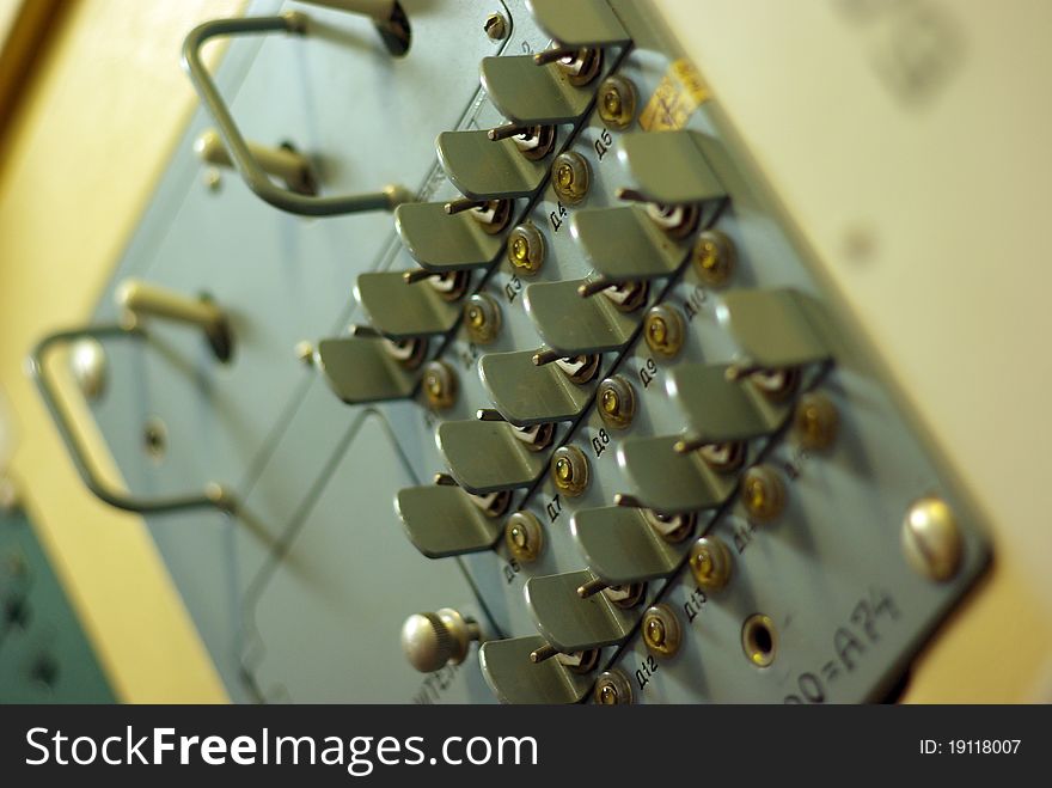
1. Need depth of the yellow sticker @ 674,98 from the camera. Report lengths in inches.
Its depth is about 15 in.
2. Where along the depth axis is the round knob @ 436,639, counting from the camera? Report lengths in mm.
Maybe 405 mm.
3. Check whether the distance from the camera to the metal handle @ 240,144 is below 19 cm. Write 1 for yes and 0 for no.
0
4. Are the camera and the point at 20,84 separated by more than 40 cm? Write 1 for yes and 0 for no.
1
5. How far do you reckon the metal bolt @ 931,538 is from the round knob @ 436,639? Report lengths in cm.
11 cm
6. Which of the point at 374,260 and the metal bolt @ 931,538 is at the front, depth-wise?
Pretty sure it's the metal bolt @ 931,538.
